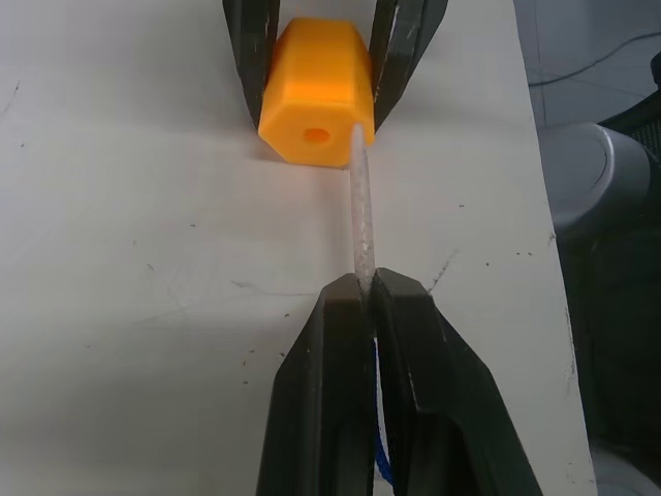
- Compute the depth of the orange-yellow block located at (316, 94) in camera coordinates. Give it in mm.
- 100 mm.
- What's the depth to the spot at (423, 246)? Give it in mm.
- 124 mm.
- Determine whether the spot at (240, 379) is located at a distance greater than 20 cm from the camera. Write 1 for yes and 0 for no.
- 0
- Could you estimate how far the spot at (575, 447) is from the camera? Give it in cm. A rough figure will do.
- 11 cm.
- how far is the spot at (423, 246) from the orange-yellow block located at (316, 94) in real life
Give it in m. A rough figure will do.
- 0.05 m.
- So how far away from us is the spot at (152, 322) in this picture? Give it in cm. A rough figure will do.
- 10 cm.
